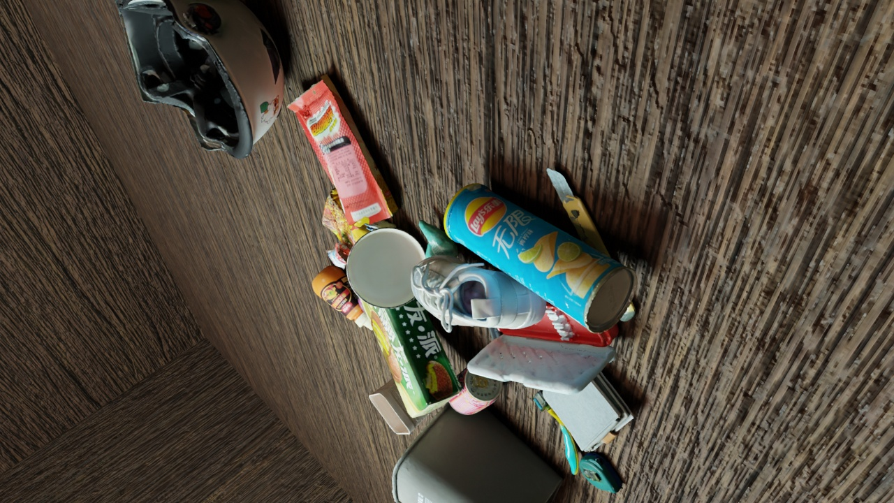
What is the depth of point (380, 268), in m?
0.907
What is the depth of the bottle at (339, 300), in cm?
123.3
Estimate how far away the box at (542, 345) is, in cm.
74.4
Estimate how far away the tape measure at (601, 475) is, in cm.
88.9
